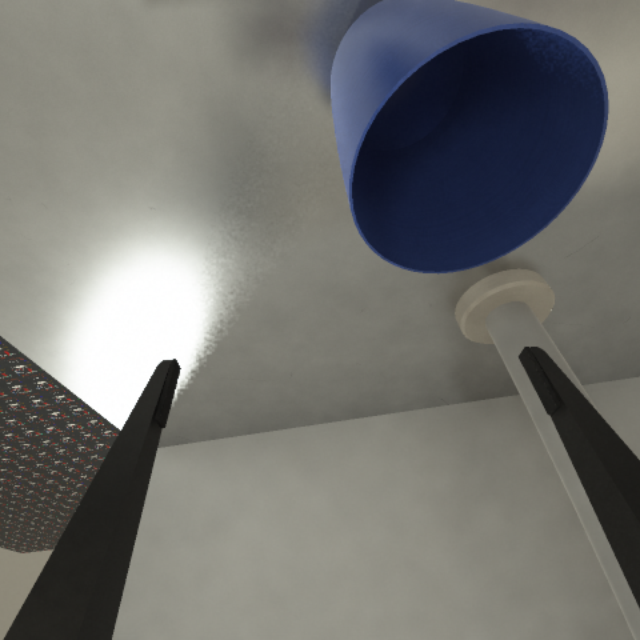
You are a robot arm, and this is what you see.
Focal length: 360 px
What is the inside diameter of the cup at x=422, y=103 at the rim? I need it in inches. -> 3.5 inches.
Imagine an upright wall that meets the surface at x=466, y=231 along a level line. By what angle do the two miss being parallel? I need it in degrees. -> 1°.
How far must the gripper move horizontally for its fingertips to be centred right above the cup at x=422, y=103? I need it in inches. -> 2.2 inches.
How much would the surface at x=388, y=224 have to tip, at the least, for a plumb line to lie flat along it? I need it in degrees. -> 1°.
